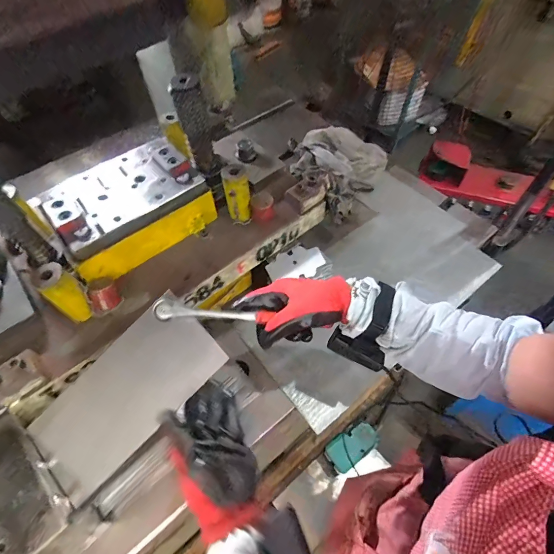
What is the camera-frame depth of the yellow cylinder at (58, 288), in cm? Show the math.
Edge pixels: (36, 268), (91, 316)
Physical span parallel to the image plane ≈ 10.1 cm
Span in the image = √((91 - 36)² + (316 - 268)²) = 73 px
Focal length ≈ 340 px
Depth = focal length × physical span / span in the image = 340 × 10.1 / 73 = 47.0 cm
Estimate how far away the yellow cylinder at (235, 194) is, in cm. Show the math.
Edge pixels: (232, 164), (242, 224)
Physical span parallel to the image plane ≈ 10.3 cm
Span in the image = √((242 - 232)² + (224 - 164)²) = 61 px
Depth = focal length × physical span / span in the image = 340 × 10.3 / 61 = 57.4 cm
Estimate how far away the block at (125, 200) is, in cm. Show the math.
Edge pixels: (63, 244), (195, 170)
Physical span parallel to the image plane ≈ 24.9 cm
Span in the image = √((195 - 63)² + (244 - 170)²) = 151 px
Depth = focal length × physical span / span in the image = 340 × 24.9 / 151 = 56.1 cm
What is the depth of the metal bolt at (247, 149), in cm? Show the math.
Edge pixels: (246, 138), (246, 163)
Physical span parallel to the image plane ≈ 4.8 cm
Span in the image = 163 - 138 = 25 px
Depth = focal length × physical span / span in the image = 340 × 4.8 / 25 = 65.3 cm
